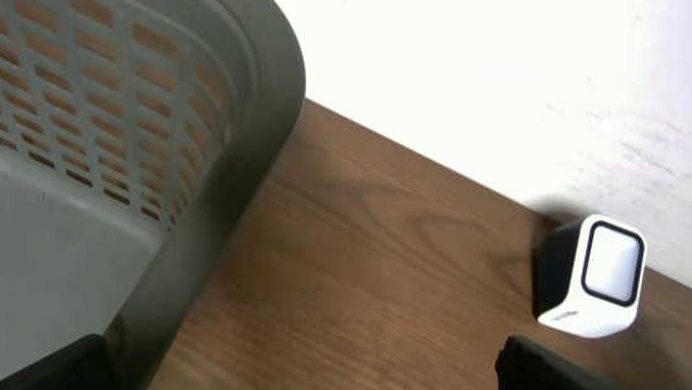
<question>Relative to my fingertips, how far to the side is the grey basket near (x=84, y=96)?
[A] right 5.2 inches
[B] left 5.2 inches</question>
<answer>B</answer>
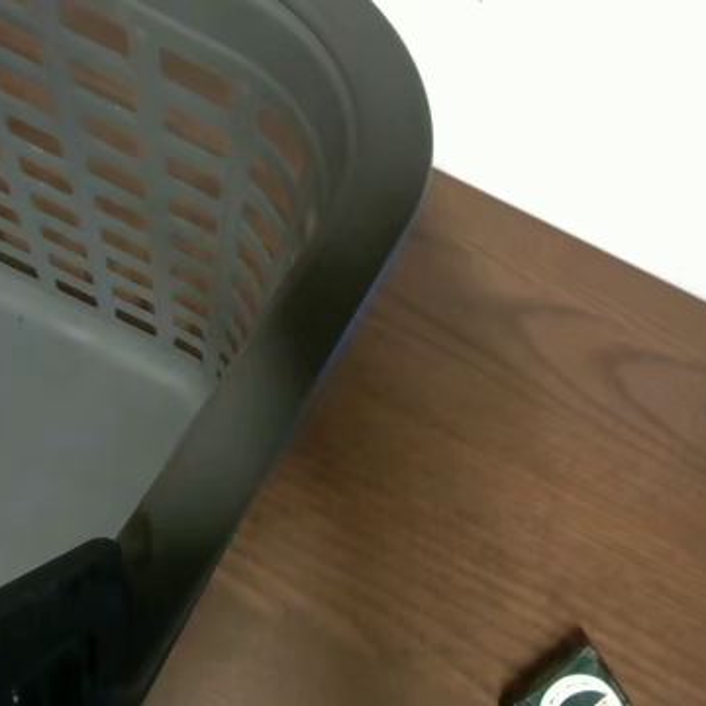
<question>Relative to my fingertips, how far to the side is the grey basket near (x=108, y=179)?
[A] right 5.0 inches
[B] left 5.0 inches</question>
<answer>B</answer>
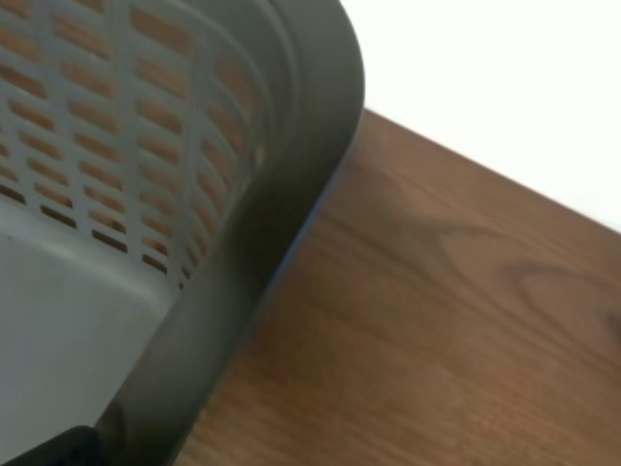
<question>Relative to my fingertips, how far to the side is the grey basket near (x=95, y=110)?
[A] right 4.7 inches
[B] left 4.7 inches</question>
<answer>B</answer>
